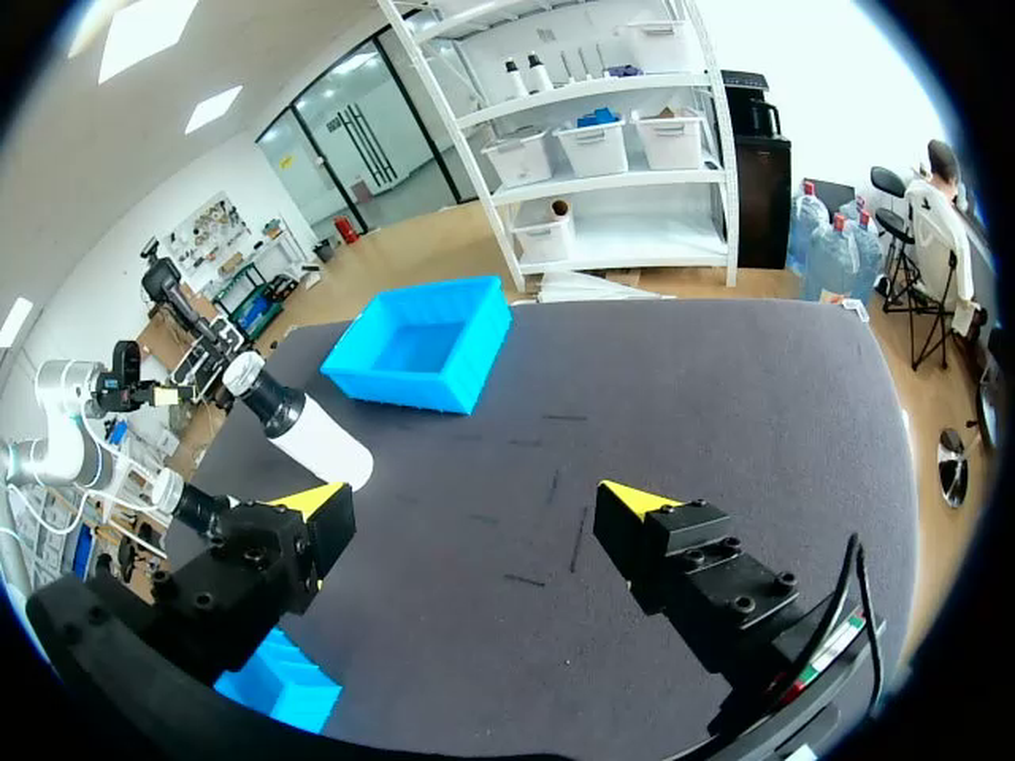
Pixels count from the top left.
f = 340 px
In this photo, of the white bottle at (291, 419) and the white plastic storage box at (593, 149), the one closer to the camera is the white bottle.
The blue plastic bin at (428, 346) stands 0.072 meters high.
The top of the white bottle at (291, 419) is 0.197 meters above the table.
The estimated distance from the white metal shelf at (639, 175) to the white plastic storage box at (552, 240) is 0.544 meters.
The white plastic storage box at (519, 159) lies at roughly 1.248 meters from the camera.
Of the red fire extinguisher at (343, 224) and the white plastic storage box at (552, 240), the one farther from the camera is the red fire extinguisher.
